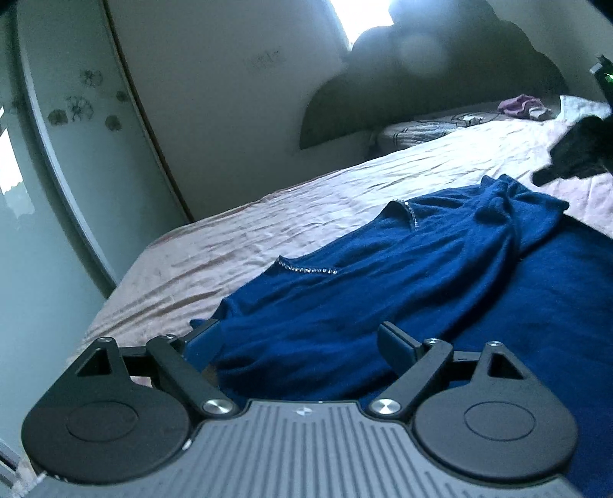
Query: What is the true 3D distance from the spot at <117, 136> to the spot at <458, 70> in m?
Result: approximately 1.814 m
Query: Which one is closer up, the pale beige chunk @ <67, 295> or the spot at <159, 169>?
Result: not in view
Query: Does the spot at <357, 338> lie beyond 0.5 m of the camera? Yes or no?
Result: no
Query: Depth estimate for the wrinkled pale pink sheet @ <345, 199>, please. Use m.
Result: approximately 0.516 m
